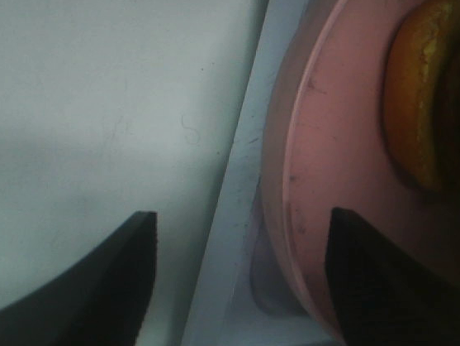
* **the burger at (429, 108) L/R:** Right.
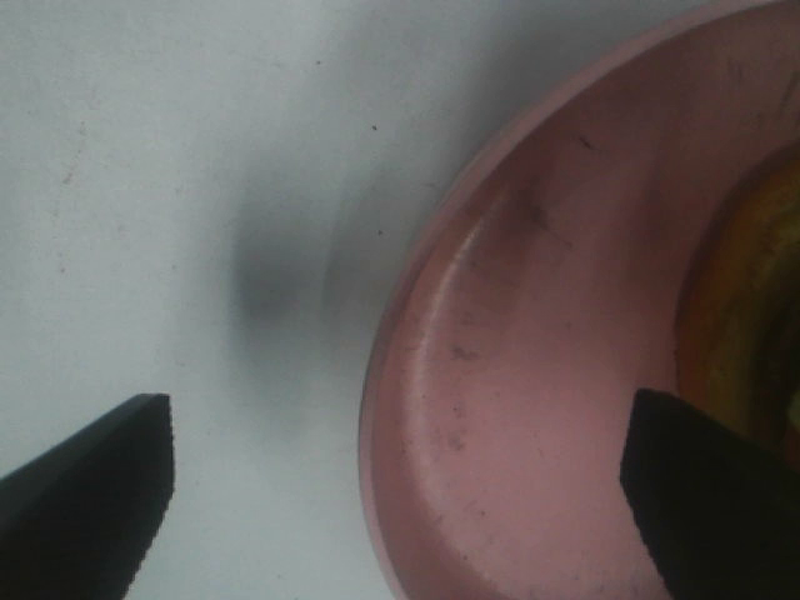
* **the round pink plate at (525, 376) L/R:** Right.
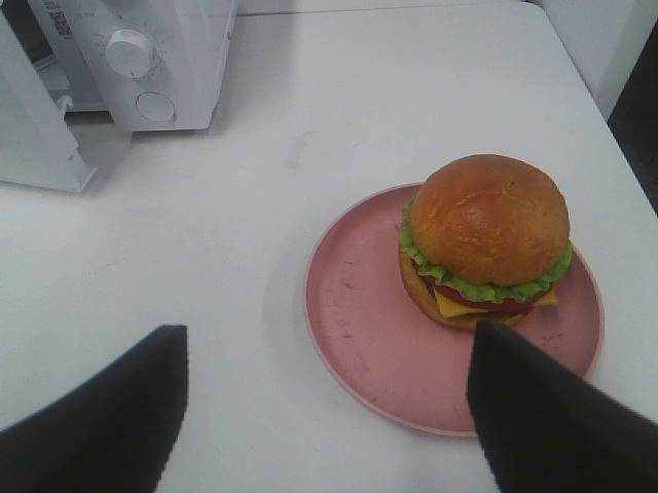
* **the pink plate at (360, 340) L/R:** Right.
